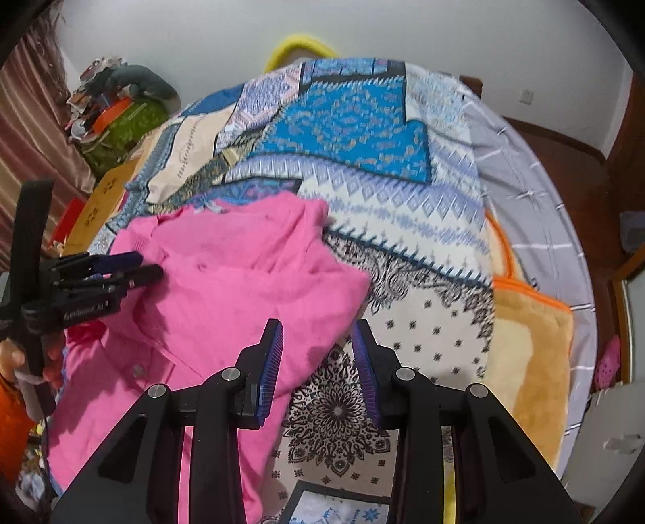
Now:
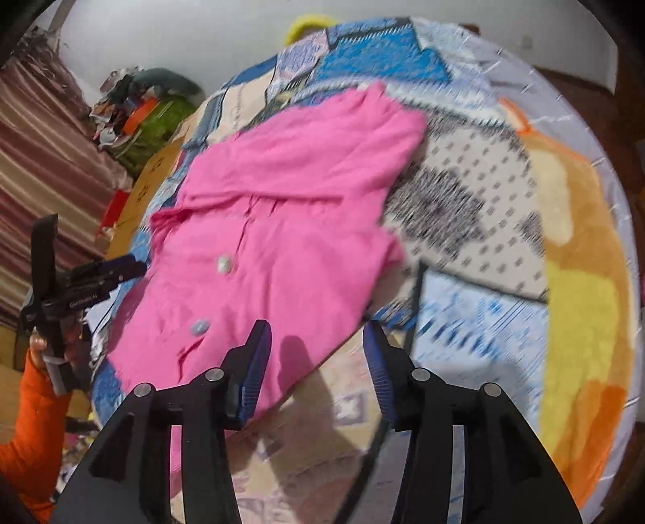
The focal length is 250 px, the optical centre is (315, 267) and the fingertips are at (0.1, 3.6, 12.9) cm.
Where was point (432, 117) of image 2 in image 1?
[383, 268]
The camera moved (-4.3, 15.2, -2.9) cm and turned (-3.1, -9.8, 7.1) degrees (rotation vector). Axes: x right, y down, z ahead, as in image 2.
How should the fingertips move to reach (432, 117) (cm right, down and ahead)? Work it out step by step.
Same point in image 1: (383, 268)
Lens distortion: too large to triangulate
Estimated depth ≈ 22.3 cm
Right of the camera ≈ 13.4 cm
Down from the camera ≈ -17.1 cm
Offset = (right, down, depth) - fingertips = (13.4, -17.1, 22.3) - (0.1, 3.6, 12.9) = (13.3, -20.7, 9.4) cm
If I closed now, would that point be between the fingertips? no
